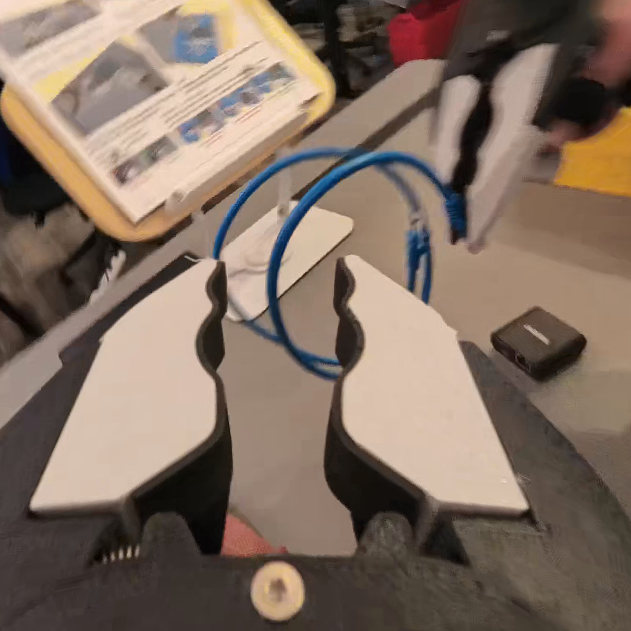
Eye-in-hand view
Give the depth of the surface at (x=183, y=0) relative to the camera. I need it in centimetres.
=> 49.2 cm
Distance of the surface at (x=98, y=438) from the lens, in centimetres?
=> 6.9 cm
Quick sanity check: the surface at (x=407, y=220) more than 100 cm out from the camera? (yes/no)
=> no
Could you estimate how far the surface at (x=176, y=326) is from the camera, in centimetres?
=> 9.4 cm
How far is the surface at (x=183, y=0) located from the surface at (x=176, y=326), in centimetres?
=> 57.2 cm
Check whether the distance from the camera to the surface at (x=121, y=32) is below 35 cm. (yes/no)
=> no
